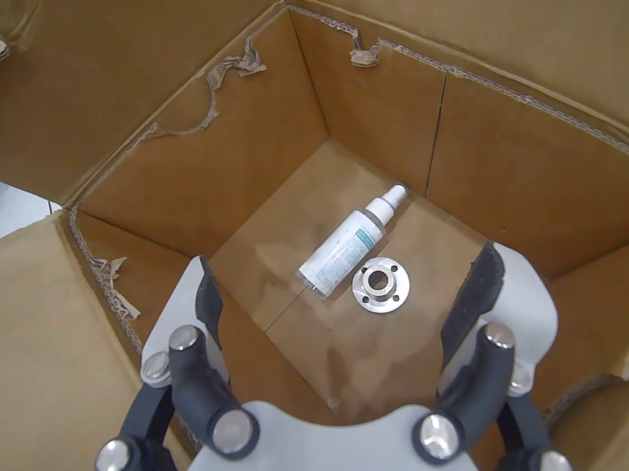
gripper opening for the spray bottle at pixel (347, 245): 1.5 in
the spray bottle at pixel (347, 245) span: 5.5 in
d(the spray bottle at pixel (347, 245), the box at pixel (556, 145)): 6.8 in
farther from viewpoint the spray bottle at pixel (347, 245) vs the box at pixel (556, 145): the spray bottle
